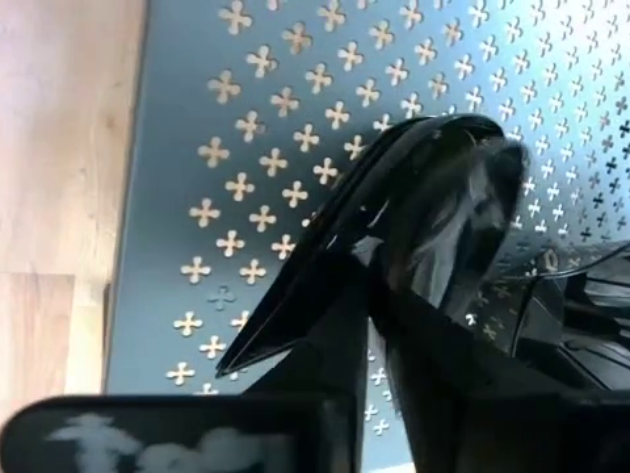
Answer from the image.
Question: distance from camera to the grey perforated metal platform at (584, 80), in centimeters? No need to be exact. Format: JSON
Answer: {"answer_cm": 15}

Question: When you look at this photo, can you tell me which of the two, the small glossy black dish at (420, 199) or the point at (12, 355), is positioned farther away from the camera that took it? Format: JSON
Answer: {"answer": "point at (12, 355)"}

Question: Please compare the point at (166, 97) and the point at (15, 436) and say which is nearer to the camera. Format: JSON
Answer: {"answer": "point at (15, 436)"}

